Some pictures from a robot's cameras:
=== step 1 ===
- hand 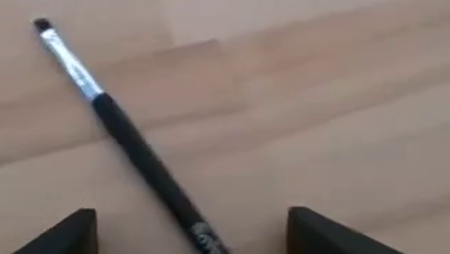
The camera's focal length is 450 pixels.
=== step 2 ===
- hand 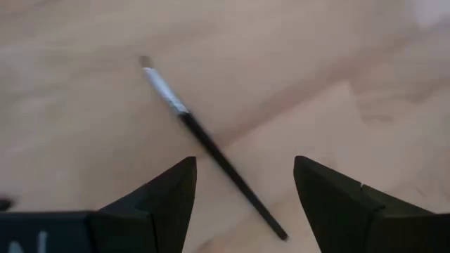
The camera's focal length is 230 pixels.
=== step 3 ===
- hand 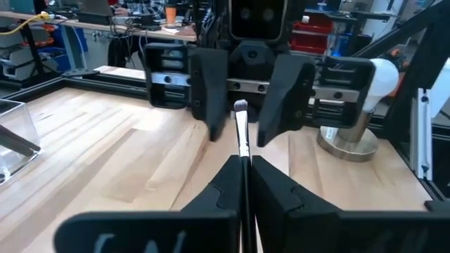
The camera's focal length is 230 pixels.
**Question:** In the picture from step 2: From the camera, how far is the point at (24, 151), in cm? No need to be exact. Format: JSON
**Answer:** {"result_cm": 11}

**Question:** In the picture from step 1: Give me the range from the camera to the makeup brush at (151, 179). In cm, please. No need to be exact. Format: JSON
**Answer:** {"result_cm": 11}

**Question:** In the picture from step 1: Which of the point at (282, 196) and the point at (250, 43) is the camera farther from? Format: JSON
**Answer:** {"result": "point at (250, 43)"}

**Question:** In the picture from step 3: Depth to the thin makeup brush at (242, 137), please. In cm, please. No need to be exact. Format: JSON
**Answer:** {"result_cm": 11}

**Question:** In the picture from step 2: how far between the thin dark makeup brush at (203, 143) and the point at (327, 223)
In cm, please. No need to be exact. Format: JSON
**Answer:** {"result_cm": 8}

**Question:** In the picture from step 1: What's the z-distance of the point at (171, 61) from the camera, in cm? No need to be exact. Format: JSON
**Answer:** {"result_cm": 13}

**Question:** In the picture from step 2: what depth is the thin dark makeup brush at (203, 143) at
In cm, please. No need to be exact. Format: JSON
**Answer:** {"result_cm": 13}

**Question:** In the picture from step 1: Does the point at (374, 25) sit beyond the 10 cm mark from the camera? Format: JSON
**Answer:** {"result": true}

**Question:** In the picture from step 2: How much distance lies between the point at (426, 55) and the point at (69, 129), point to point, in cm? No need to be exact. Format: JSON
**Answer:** {"result_cm": 26}

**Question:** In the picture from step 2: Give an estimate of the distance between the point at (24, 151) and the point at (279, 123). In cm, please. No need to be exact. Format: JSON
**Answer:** {"result_cm": 14}

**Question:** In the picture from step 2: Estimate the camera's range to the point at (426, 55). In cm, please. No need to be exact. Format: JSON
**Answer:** {"result_cm": 18}

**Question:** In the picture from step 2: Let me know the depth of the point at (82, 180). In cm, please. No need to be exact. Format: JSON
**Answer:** {"result_cm": 12}

